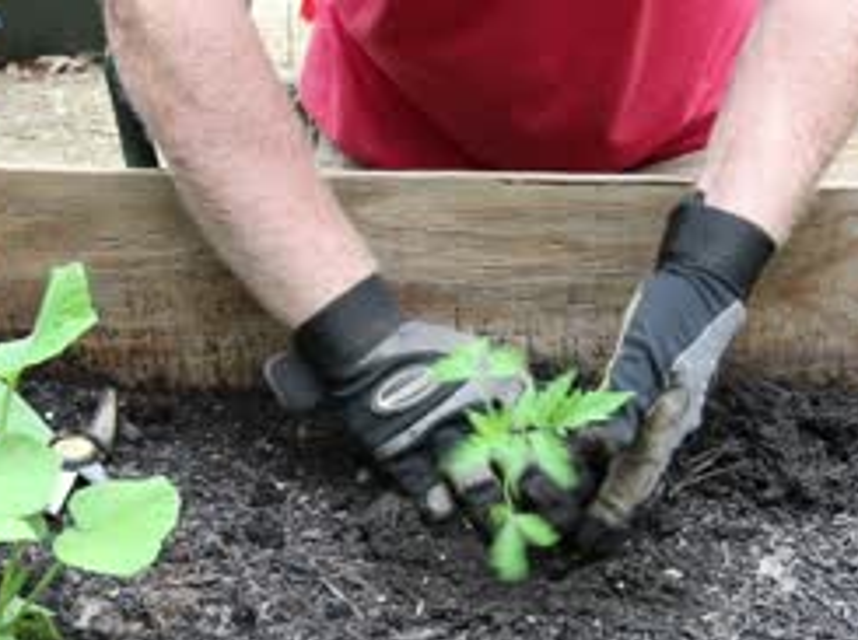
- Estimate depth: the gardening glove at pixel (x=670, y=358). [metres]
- 1.42 m
